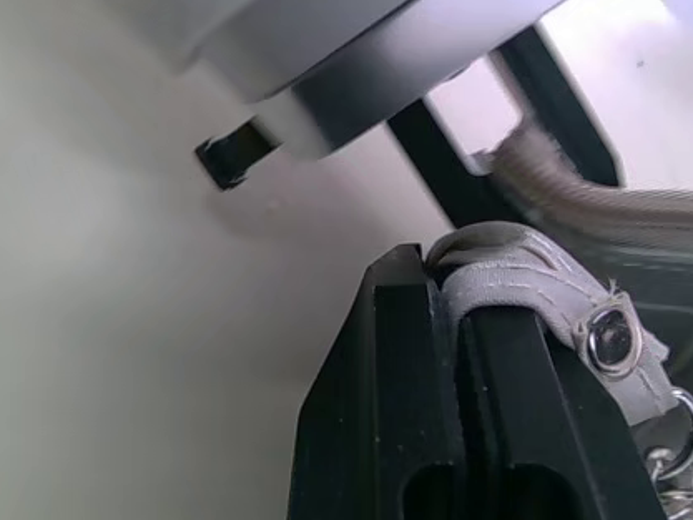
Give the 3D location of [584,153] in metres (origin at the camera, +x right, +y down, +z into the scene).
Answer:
(0.041, -0.018, 0.111)

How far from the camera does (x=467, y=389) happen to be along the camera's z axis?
0.07 m

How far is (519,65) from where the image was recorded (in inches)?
4.19

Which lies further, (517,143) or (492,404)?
(517,143)

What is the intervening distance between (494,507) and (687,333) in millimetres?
54

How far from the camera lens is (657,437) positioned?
3.56 inches

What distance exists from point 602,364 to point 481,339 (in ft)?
0.06

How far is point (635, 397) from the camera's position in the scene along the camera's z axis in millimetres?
80

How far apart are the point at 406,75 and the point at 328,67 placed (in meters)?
0.01

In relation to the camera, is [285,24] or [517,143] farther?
[517,143]

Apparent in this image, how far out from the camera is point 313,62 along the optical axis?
2.95 inches

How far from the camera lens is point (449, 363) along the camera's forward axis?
0.07 meters

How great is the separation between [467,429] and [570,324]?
0.02 m

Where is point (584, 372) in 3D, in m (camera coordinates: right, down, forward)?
(0.025, 0.012, 0.067)

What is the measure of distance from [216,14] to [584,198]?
6.2 cm

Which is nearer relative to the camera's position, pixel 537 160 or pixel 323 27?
pixel 323 27

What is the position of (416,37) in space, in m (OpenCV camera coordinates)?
(0.008, -0.026, 0.075)

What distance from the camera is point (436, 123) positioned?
0.378 ft

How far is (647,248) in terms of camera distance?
0.10 metres

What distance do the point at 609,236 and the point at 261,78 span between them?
0.06 metres

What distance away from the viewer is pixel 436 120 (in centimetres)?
11.5
